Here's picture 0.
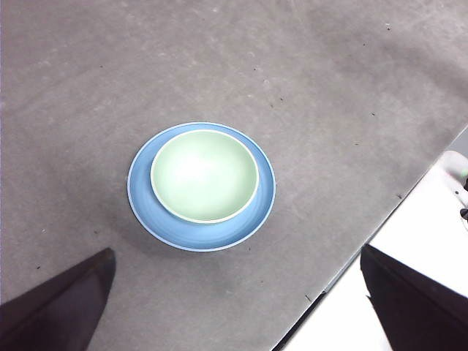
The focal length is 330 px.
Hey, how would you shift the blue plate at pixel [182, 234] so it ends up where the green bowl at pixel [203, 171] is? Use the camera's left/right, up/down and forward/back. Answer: 20 millimeters right / 81 millimeters up / 52 millimeters forward
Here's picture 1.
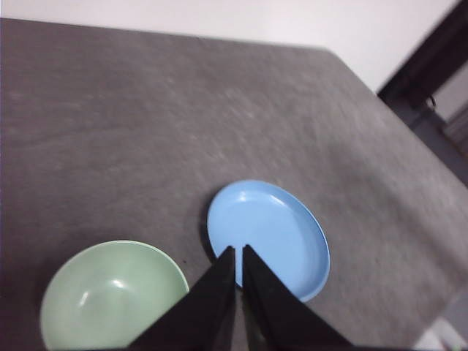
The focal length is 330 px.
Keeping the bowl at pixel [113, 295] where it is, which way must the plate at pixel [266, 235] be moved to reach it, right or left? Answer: left
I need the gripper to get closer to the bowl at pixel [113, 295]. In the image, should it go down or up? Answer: down
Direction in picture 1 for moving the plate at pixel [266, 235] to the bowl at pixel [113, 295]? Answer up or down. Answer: down
